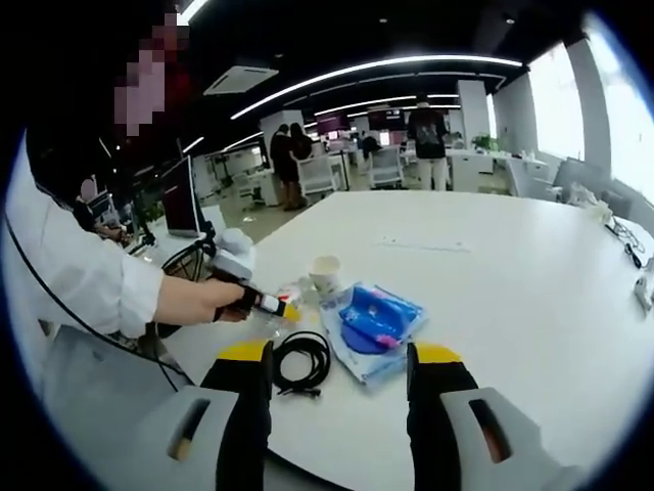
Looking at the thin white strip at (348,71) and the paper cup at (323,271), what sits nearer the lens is the paper cup.
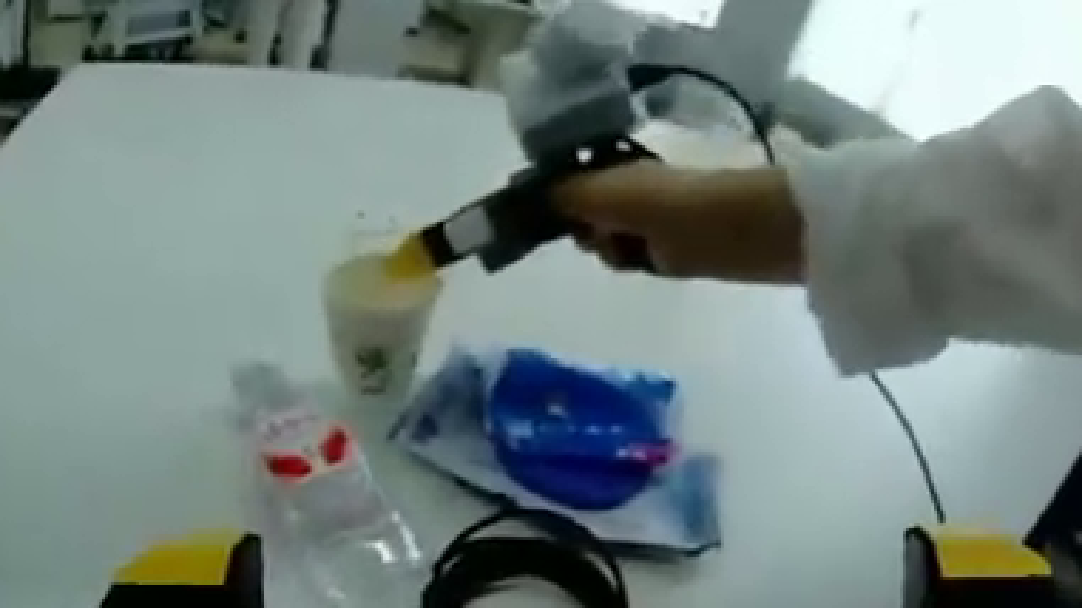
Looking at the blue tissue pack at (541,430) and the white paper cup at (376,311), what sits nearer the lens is the white paper cup.
